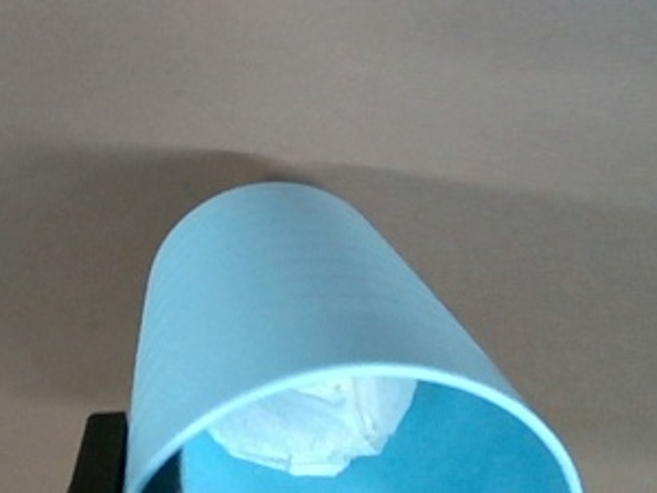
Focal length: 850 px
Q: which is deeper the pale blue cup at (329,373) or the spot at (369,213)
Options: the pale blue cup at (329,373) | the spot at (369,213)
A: the spot at (369,213)
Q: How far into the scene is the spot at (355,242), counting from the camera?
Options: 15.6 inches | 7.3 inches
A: 7.3 inches
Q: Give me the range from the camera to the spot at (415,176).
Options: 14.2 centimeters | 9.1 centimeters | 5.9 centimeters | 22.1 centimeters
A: 22.1 centimeters
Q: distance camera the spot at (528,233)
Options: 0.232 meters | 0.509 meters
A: 0.232 meters
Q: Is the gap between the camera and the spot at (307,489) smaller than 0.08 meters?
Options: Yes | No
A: No
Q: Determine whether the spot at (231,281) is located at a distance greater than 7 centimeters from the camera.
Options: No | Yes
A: Yes
